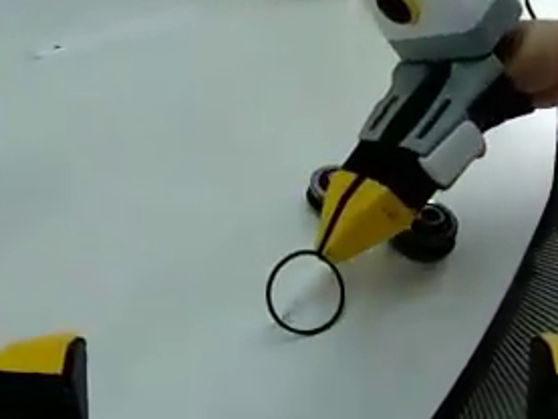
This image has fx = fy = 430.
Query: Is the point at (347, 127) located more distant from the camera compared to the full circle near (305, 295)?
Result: yes
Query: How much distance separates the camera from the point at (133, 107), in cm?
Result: Close to 38.3 centimetres.
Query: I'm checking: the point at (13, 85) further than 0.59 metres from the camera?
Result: no
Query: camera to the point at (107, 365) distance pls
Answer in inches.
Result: Close to 7.5 inches.
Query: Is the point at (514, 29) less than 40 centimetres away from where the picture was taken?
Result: yes
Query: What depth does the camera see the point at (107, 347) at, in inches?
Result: About 7.8 inches from the camera.
